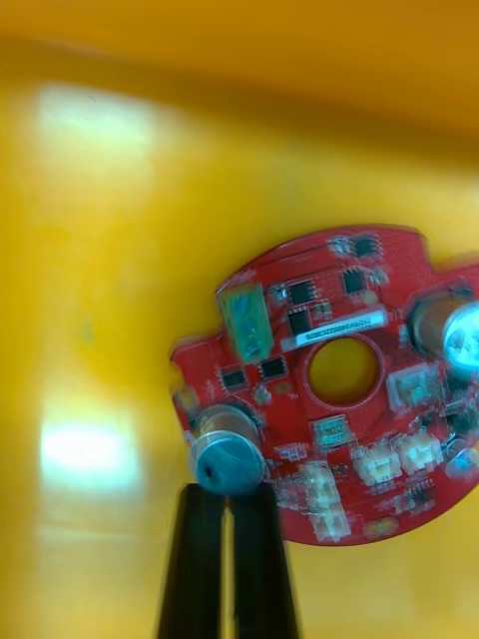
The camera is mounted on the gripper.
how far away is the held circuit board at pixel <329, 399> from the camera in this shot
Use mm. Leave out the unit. 111
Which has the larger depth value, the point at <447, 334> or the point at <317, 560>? point at <317, 560>
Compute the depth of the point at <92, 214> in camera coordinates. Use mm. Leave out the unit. 97
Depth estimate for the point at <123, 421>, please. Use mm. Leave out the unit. 117
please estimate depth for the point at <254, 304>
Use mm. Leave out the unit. 105
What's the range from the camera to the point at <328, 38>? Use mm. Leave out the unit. 89
